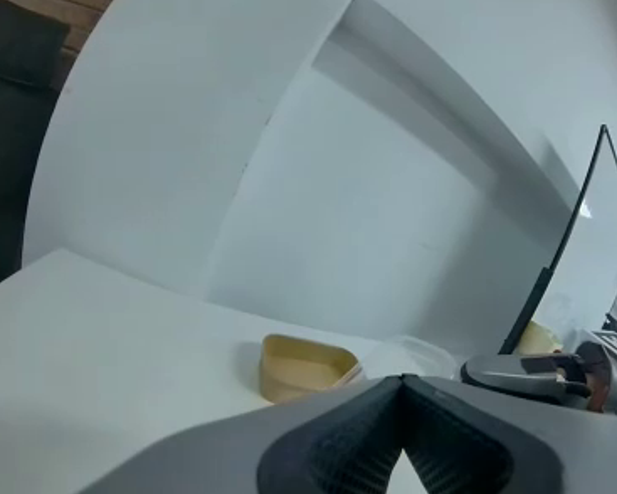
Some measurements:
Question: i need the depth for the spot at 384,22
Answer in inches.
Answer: Approximately 18.5 inches.

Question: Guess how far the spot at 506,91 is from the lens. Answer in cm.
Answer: Roughly 51.2 centimetres from the viewpoint.

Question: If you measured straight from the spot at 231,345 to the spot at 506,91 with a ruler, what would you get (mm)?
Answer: ~913 millimetres

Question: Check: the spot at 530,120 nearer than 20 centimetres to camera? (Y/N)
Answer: N

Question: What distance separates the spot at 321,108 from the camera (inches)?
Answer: The depth is 24.4 inches.

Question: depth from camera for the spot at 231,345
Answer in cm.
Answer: About 40.7 centimetres from the camera.

